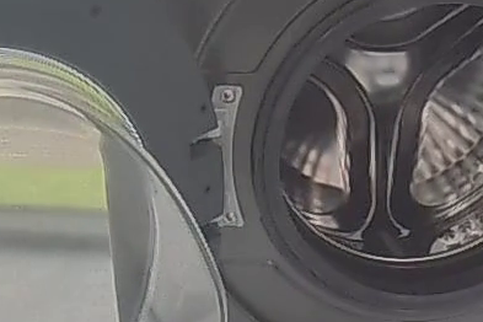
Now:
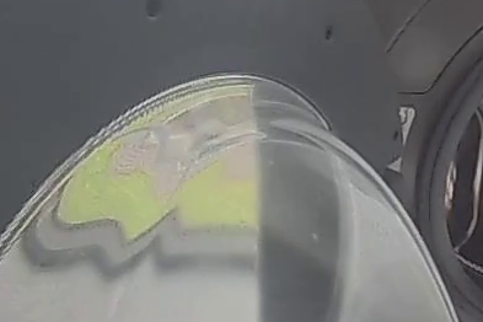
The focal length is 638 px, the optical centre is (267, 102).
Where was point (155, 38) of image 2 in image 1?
out of view
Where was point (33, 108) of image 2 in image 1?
out of view
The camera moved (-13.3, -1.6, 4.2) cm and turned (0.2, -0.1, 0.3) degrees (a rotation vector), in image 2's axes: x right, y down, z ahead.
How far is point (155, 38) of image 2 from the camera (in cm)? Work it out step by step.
In image 1: out of view, so can't triangulate
Depth ≈ 23.3 cm
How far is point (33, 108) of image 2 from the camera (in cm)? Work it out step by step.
In image 1: out of view, so can't triangulate
Depth ≈ 19.7 cm
